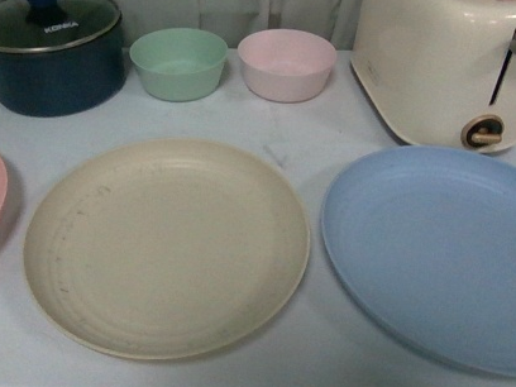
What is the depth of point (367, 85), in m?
0.576
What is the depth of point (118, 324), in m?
0.339
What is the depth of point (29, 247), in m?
0.373
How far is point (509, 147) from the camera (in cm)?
49.2
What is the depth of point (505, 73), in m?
0.431
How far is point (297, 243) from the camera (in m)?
0.381
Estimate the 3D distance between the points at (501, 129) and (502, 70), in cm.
6.7
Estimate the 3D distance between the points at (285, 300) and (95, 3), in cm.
44.1
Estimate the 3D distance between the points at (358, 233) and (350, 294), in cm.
7.4
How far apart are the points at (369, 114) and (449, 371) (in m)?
0.307
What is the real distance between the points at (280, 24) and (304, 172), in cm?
24.2
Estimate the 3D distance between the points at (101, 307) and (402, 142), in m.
0.337
